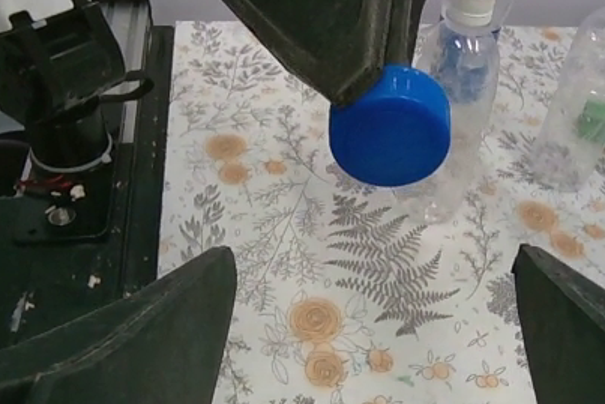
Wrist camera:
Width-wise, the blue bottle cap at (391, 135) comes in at 1.2 inches.
